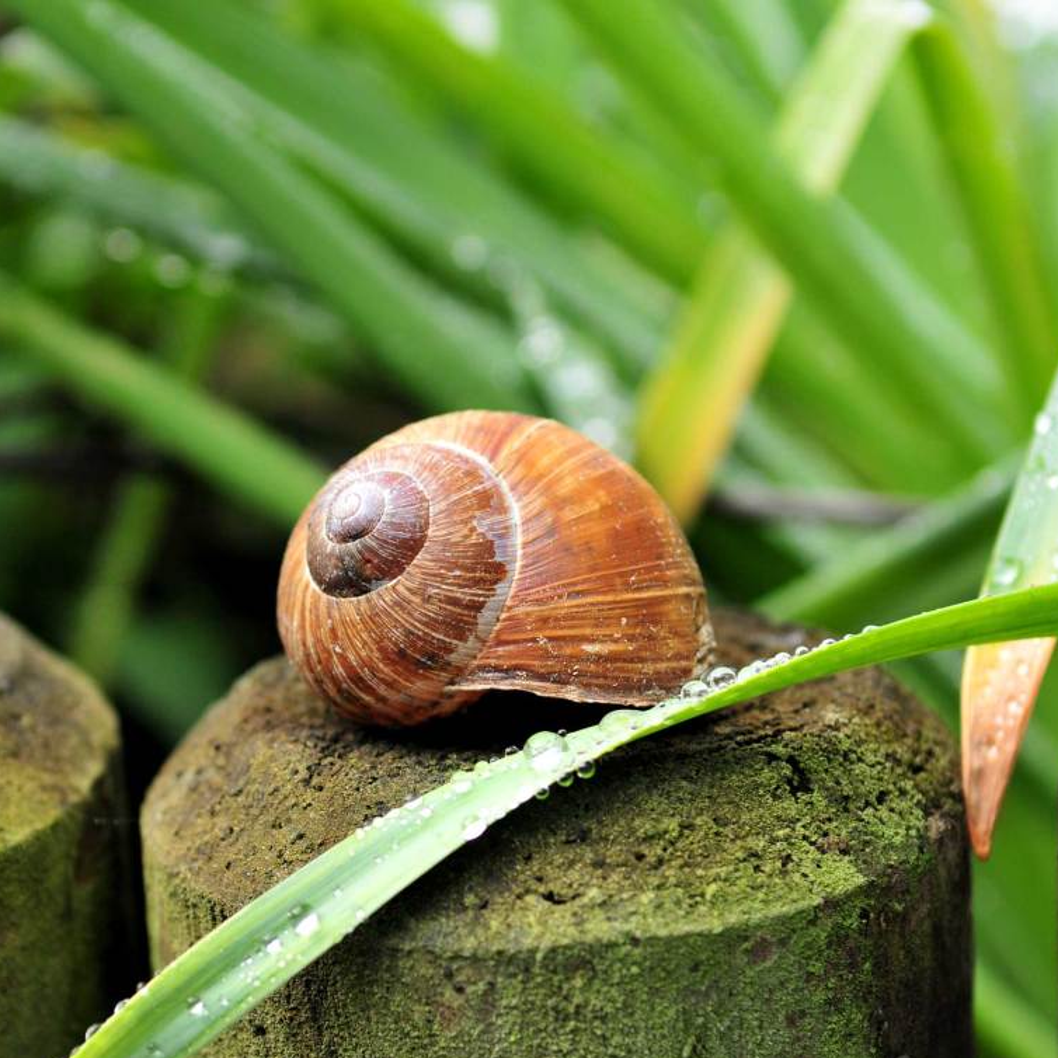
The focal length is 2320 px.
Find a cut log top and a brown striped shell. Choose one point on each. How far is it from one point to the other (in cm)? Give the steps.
Cut log top: pixel (573, 842), depth ≈ 19.2 cm
Brown striped shell: pixel (487, 573), depth ≈ 20.1 cm
Offset across the image ≈ 2.3 cm
Depth offset = 20.1 − 19.2 = 0.9 cm
Total distance = √(offset across the image² + depth offset²) = √(2.3² + 0.9²) = 2.5 cm
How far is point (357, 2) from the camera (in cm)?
30.1
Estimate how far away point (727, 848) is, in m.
0.192
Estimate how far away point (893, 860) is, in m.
0.194
